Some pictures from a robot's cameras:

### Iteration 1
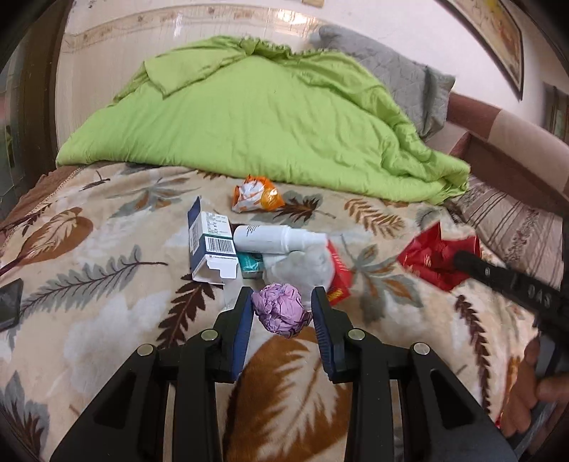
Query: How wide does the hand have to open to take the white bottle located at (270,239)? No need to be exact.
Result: About 0.03 m, judging by the image.
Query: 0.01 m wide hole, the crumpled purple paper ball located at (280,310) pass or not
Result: nope

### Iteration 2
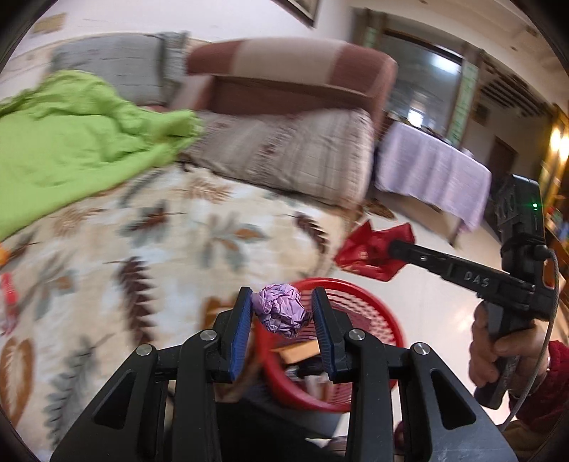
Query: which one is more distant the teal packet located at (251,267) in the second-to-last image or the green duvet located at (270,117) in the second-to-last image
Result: I think the green duvet.
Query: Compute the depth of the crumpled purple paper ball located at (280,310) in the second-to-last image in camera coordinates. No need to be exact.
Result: I'd say 0.10 m.
